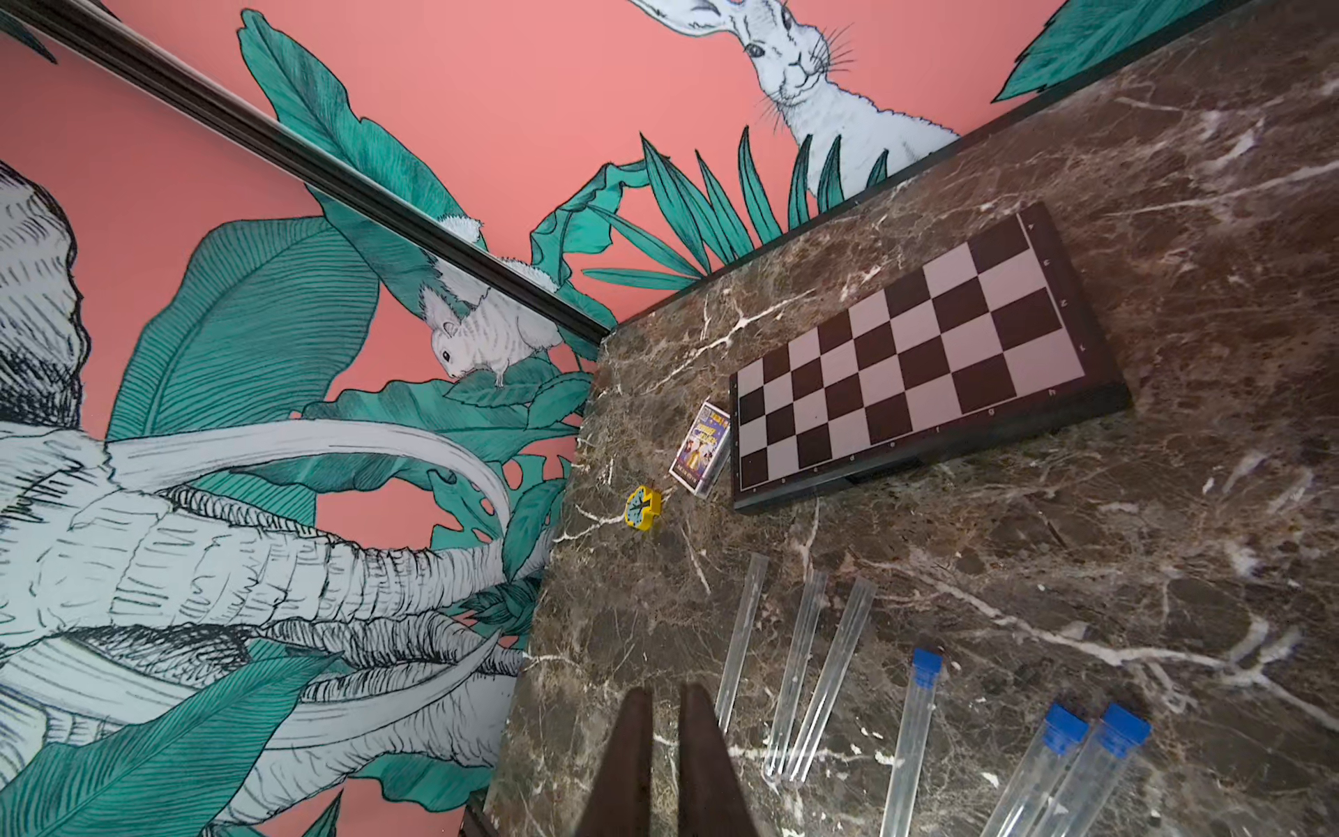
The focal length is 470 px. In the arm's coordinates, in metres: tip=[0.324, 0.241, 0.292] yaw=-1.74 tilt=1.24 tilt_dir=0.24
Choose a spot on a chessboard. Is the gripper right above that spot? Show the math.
Chessboard: at (964, 361)
Spot straight below the gripper: (1064, 741)
Gap right in the image ≈ 0.028 m (as if seen from straight overhead; perspective puts the point's pixel left of the landing spot)
Gap up in the image ≈ 0.208 m
Image right, in the arm's axes = (cos(yaw), sin(yaw)) = (cos(-1.74), sin(-1.74)) = (-0.168, -0.986)
Image up, in the arm's axes = (-sin(yaw), cos(yaw)) = (0.986, -0.168)
Move = gap right × image right + gap up × image up = 0.028 × (-0.168, -0.986) + 0.208 × (0.986, -0.168) = (0.200, -0.063) m
New position = tip + move = (0.324, 0.241) + (0.200, -0.063) = (0.524, 0.178) m
Distance to move = √(0.200² + (-0.063)²) = 0.210 m
Lined up (within 0.02 m)? 0.210 ≥ 0.02, so no
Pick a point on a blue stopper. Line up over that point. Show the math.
Blue stopper: at (1127, 730)
Spot straight below the gripper: (1064, 741)
Gap right in the image ≈ 0.027 m
Gap up in the image ≈ 0.005 m
Image right, in the arm's axes = (cos(yaw), sin(yaw)) = (cos(-1.74), sin(-1.74)) = (-0.168, -0.986)
Image up, in the arm's axes = (-sin(yaw), cos(yaw)) = (0.986, -0.168)
Move = gap right × image right + gap up × image up = 0.027 × (-0.168, -0.986) + 0.005 × (0.986, -0.168) = (0.000, -0.027) m
New position = tip + move = (0.324, 0.241) + (0.000, -0.027) = (0.324, 0.214) m
Distance to move = √(0.000² + (-0.027)²) = 0.027 m
Lined up before moving (within 0.02 m)? 0.027 ≥ 0.02, so no
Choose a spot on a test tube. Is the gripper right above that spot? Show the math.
Test tube: at (927, 664)
Spot straight below the gripper: (1064, 741)
Gap right in the image ≈ -0.057 m
Gap up in the image ≈ 0.040 m
Image right, in the arm's axes = (cos(yaw), sin(yaw)) = (cos(-1.74), sin(-1.74)) = (-0.168, -0.986)
Image up, in the arm's axes = (-sin(yaw), cos(yaw)) = (0.986, -0.168)
Move = gap right × image right + gap up × image up = -0.057 × (-0.168, -0.986) + 0.040 × (0.986, -0.168) = (0.049, 0.049) m
New position = tip + move = (0.324, 0.241) + (0.049, 0.049) = (0.373, 0.290) m
Distance to move = √(0.049² + 0.049²) = 0.069 m
Lined up (within 0.02 m)? 0.069 ≥ 0.02, so no
